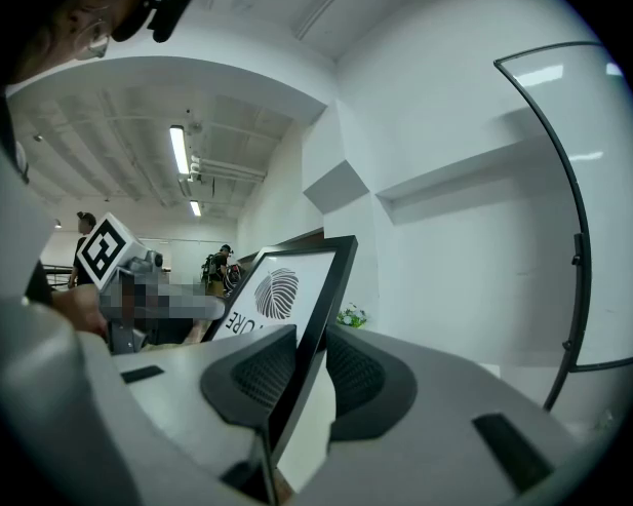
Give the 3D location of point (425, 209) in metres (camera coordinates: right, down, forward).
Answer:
(0.536, -0.210, 0.660)

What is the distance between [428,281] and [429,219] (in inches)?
11.85

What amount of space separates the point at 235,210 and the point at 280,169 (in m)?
3.023

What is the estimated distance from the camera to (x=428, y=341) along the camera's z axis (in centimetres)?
60.8

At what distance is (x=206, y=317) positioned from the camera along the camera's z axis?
141mm

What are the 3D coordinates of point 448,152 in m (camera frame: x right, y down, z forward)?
(0.511, -0.384, 0.425)

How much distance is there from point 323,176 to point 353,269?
0.531 meters

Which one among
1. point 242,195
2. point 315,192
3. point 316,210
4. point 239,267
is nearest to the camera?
point 315,192

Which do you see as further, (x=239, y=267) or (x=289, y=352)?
(x=239, y=267)

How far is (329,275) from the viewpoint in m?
0.138

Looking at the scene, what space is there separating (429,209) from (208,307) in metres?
0.873

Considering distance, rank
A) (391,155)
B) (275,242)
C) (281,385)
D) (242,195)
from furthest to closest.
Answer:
1. (242,195)
2. (275,242)
3. (391,155)
4. (281,385)

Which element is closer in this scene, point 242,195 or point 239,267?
point 239,267

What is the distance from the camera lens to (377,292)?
0.684 metres

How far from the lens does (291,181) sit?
1663 mm

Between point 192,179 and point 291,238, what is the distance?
2495mm

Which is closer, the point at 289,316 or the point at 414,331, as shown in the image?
the point at 289,316

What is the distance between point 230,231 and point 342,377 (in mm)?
5594

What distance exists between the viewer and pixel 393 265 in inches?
30.10

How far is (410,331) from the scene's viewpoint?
2.257 ft

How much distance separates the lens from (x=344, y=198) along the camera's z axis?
0.848 metres

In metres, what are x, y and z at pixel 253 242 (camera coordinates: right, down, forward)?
(-1.239, -0.201, 2.947)

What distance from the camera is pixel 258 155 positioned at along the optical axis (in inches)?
93.32
